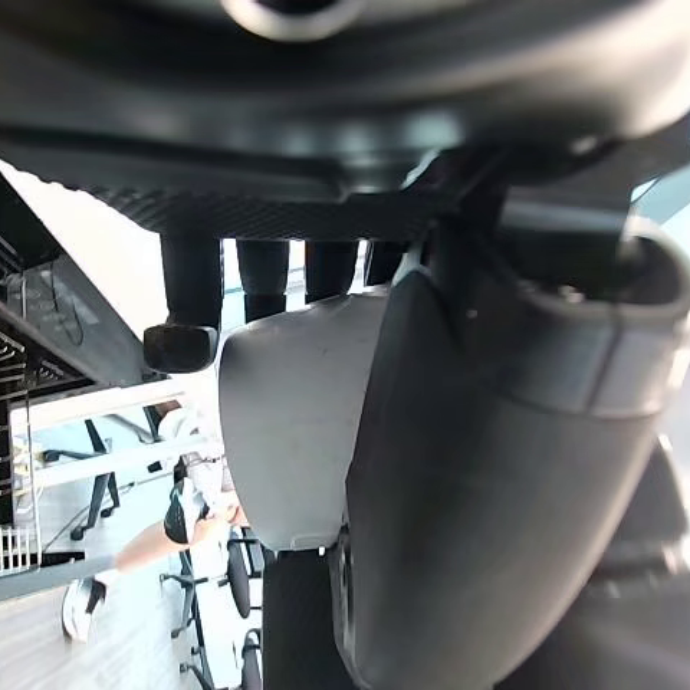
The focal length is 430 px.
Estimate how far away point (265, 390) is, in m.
0.110
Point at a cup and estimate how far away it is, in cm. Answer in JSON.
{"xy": [288, 417], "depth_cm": 10.7}
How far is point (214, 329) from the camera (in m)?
0.130
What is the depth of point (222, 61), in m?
0.039
